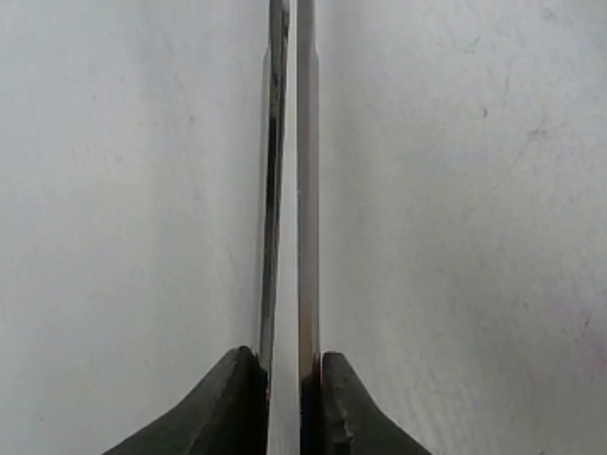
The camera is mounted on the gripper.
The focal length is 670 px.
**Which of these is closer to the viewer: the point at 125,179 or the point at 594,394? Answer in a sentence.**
Between the point at 125,179 and the point at 594,394, the one more in the foreground is the point at 594,394.

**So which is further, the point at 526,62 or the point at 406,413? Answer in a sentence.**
Of the point at 526,62 and the point at 406,413, the more distant from the viewpoint is the point at 526,62.

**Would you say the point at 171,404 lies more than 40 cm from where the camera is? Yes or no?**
No.

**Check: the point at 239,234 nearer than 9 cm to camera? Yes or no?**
No.

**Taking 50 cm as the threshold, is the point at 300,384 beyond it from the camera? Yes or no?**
No.

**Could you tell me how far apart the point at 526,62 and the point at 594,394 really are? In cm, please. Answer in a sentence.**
The estimated distance from the point at 594,394 to the point at 526,62 is 11.7 cm.

